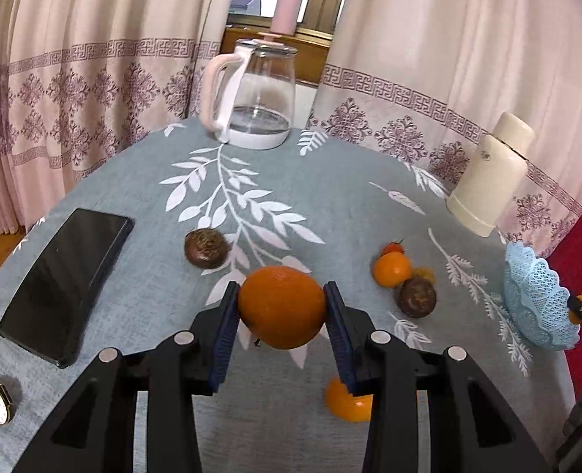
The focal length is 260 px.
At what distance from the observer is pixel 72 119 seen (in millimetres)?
497

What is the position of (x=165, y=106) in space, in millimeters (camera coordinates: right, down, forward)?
(-320, -330, 547)

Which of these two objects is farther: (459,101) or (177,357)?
(459,101)

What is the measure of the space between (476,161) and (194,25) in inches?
27.11

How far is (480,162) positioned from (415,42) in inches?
12.99

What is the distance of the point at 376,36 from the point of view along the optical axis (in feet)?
1.450

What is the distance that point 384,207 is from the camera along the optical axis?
1.254 ft

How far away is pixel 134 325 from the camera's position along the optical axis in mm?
158

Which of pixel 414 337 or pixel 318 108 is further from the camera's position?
pixel 318 108

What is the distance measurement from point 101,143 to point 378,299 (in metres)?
0.864

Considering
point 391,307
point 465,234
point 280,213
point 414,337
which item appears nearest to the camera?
point 414,337

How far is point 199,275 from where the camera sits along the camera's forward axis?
0.214 metres

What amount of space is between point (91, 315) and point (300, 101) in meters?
0.623

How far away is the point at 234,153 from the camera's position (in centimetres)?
40.1

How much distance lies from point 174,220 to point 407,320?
25.8 cm

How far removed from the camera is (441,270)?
0.990 ft

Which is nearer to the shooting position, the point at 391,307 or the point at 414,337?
the point at 414,337

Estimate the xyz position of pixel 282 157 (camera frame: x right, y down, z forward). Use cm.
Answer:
(-1.4, -13.4, 42.9)

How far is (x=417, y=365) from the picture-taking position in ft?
0.220

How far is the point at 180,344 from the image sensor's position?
0.232 feet

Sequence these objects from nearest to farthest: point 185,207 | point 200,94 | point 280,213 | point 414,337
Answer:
point 414,337, point 185,207, point 280,213, point 200,94

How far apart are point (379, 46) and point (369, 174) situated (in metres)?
0.329

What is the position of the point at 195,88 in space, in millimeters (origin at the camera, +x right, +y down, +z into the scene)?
(-241, -375, 552)
